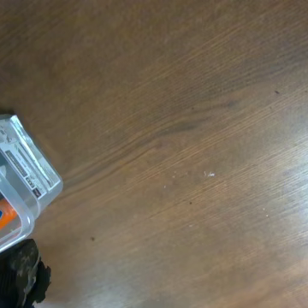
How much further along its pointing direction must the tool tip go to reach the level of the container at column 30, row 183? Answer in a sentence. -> Along where the gripper points, the separation between its tips and the container at column 30, row 183 is 16.9 cm.
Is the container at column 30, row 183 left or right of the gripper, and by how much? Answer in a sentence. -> The left/right gap between the gripper fingers and the container at column 30, row 183 measures 14.4 cm left.
